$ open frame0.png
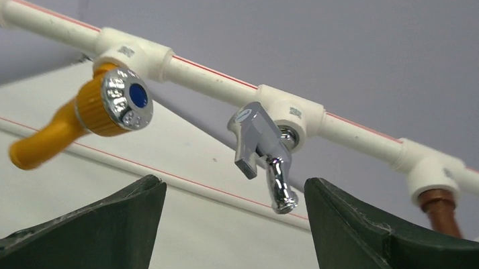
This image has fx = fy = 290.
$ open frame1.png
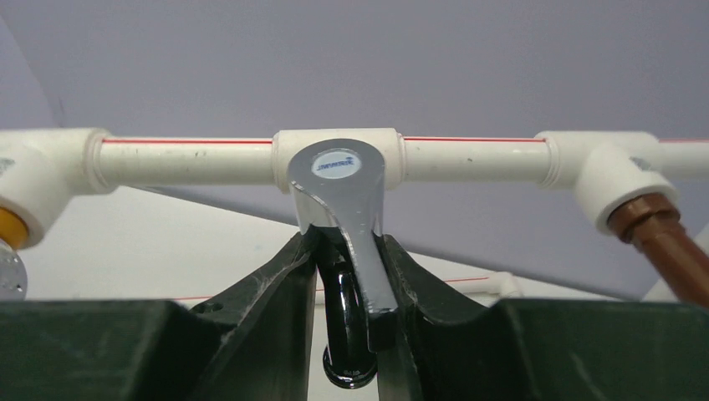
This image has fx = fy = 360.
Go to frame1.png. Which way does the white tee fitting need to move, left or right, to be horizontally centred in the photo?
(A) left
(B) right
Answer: A
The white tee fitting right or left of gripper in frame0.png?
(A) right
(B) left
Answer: B
